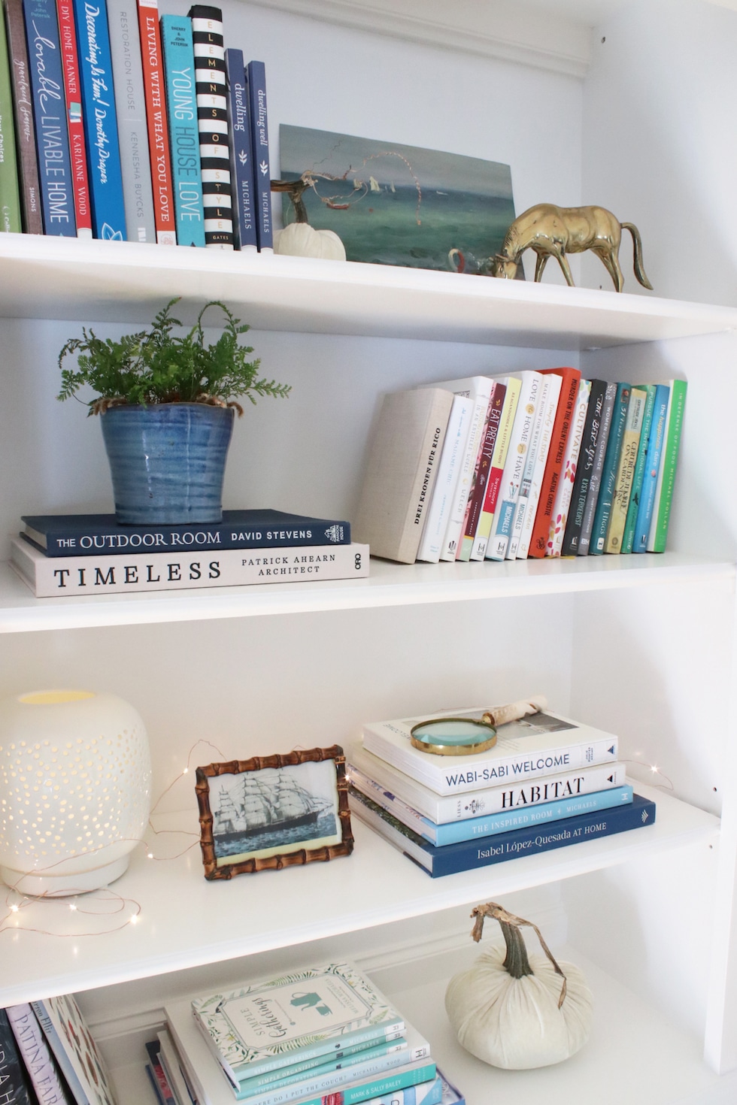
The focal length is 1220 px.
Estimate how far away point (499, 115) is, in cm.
155.9
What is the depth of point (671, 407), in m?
1.464
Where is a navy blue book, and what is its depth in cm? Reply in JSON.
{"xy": [183, 535], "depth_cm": 112.3}
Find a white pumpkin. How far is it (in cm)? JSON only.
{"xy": [518, 1001], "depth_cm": 139.8}
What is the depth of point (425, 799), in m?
1.302
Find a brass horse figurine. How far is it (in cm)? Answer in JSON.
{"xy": [565, 240], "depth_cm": 140.9}
